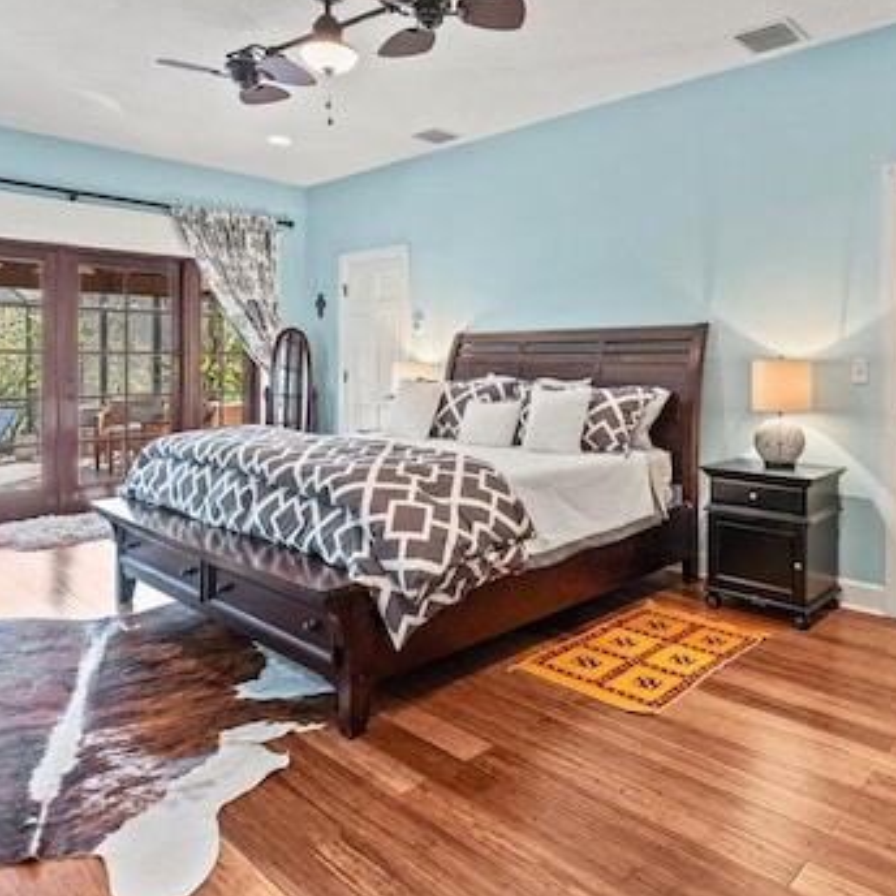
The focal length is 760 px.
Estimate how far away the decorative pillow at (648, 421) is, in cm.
418.4
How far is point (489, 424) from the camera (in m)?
4.359
